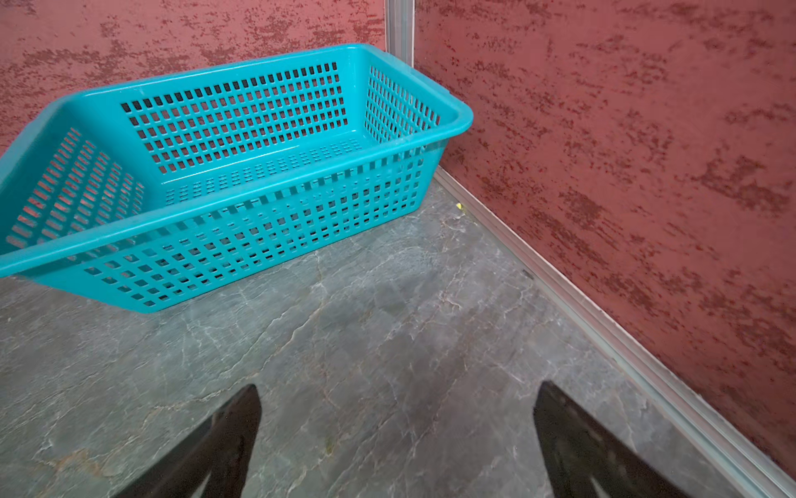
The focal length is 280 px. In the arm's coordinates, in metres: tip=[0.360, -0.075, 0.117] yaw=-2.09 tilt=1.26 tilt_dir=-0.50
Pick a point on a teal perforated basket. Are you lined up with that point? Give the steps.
Teal perforated basket: pixel (258, 233)
Spot straight below the gripper: (404, 467)
Offset right in the picture ≈ -0.113 m
Offset up in the picture ≈ 0.133 m
Picture right, in the arm's axes = (cos(yaw), sin(yaw)) = (cos(-2.09), sin(-2.09)) = (-0.496, -0.868)
Picture up, in the arm's axes = (-sin(yaw), cos(yaw)) = (0.868, -0.496)
Move = offset right × picture right + offset up × picture up = -0.113 × (-0.496, -0.868) + 0.133 × (0.868, -0.496) = (0.171, 0.032) m
Goal = tip + move = (0.360, -0.075) + (0.171, 0.032) = (0.531, -0.043) m
Length of the move = √(0.171² + 0.032²) = 0.174 m
Lined up (within 0.02 m)? 0.174 ≥ 0.02, so no
